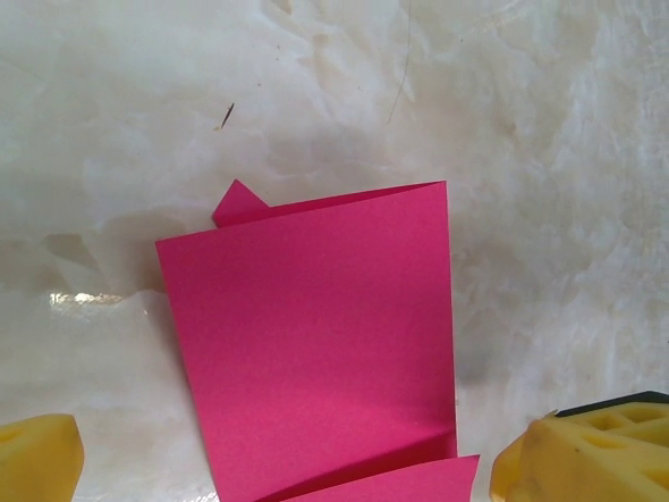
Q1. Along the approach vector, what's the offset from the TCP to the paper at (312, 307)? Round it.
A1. 0.06 meters or so.

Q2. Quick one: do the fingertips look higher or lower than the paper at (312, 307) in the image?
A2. The fingertips are lower in the image.

